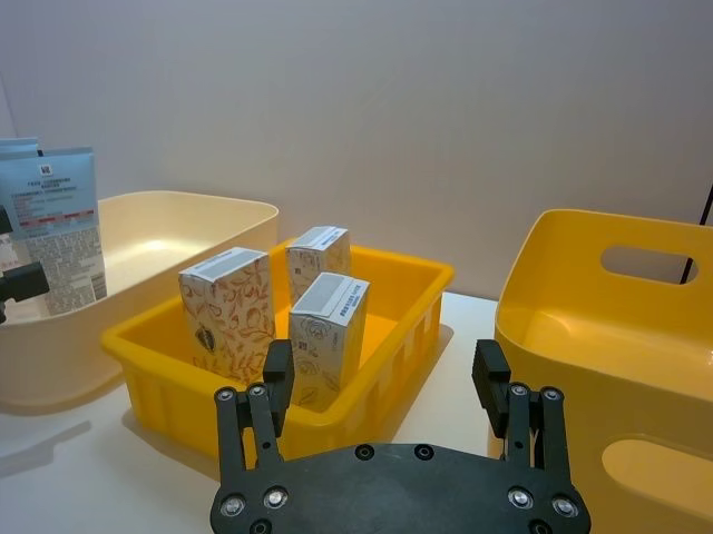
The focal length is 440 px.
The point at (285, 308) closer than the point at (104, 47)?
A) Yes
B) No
A)
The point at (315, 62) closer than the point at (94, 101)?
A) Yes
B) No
A)
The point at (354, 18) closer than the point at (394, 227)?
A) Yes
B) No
A)
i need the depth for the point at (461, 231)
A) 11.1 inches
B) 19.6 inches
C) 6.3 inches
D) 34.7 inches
B)
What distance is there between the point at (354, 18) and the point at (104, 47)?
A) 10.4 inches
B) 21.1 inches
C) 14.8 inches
C)
